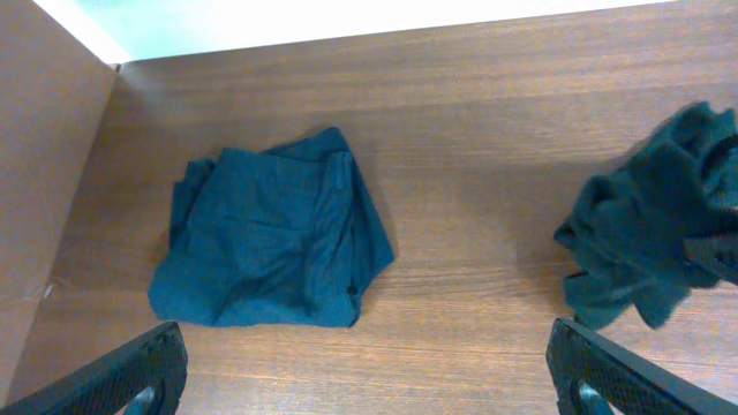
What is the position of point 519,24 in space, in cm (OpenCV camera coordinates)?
(22.7, -27.9, 56.5)

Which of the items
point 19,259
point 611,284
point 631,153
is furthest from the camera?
point 19,259

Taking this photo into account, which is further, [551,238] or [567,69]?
[567,69]

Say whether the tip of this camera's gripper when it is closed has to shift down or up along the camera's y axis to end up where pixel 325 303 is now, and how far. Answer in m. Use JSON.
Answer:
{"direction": "down", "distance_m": 0.071}

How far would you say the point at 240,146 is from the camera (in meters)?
0.574

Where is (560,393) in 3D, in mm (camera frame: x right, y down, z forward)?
(47, 45, 90)

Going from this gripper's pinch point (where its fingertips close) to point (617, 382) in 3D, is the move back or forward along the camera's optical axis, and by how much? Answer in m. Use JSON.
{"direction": "back", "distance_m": 0.025}

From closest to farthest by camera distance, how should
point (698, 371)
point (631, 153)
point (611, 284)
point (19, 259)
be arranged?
1. point (611, 284)
2. point (698, 371)
3. point (631, 153)
4. point (19, 259)

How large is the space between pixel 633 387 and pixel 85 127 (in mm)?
779

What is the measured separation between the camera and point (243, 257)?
47.4 cm

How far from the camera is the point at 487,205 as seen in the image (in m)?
0.474

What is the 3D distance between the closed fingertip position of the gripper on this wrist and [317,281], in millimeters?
338

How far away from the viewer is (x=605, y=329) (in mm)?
402

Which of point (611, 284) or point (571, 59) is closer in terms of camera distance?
point (611, 284)

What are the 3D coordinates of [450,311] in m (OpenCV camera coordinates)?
(0.094, 0.121, 0.437)

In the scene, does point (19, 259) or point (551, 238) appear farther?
point (19, 259)

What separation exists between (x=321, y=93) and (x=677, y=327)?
539 mm

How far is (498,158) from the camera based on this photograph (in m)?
0.494

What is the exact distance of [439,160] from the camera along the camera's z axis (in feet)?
1.666

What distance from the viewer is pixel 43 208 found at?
54.7 cm

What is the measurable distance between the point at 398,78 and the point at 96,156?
0.515 metres

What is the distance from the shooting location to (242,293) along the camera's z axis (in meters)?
0.441

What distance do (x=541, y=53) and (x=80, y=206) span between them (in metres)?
0.743

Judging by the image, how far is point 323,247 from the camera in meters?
0.438

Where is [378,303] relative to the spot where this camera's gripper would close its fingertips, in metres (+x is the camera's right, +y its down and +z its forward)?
(0.012, 0.082, 0.359)

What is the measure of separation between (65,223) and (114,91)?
251 mm

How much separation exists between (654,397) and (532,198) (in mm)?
437
